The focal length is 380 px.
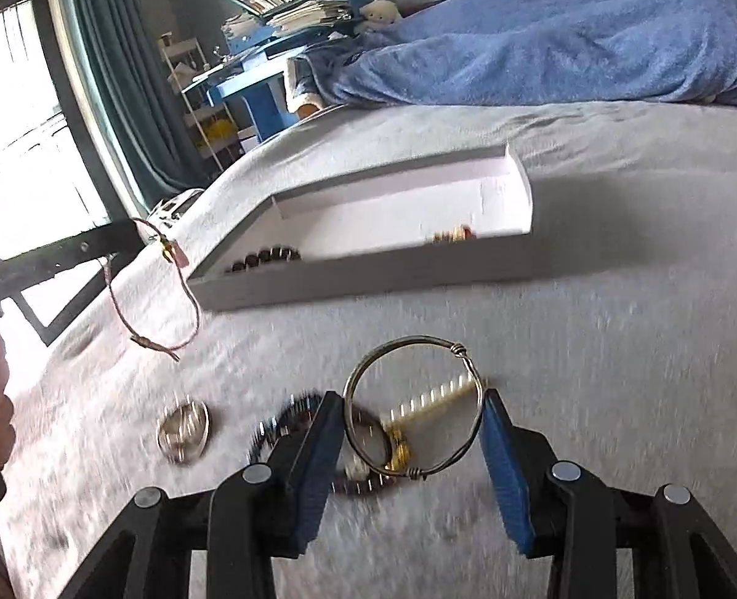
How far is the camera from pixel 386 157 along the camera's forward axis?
54.8 cm

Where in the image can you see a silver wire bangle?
[412,408]

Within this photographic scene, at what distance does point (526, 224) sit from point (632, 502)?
200mm

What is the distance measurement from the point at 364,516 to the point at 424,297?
0.149 metres

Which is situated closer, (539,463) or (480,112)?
(539,463)

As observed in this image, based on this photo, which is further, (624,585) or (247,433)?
(247,433)

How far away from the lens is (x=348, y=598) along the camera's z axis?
11.5 centimetres

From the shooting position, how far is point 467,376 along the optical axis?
0.186 m

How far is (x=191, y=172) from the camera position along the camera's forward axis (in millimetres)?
1944

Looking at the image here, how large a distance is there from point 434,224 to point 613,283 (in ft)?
0.541

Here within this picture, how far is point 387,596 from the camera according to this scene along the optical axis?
0.112 m

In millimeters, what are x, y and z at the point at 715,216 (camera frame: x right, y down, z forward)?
(292, -75, 215)

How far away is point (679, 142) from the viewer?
13.83 inches

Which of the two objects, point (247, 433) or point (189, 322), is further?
point (189, 322)

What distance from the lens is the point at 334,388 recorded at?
0.214 m

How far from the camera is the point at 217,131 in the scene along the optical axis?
201.2 centimetres

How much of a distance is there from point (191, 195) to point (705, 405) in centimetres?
193.5

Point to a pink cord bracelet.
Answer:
(150, 300)

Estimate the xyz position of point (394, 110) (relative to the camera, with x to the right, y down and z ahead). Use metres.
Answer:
(0.057, -0.486, 0.888)
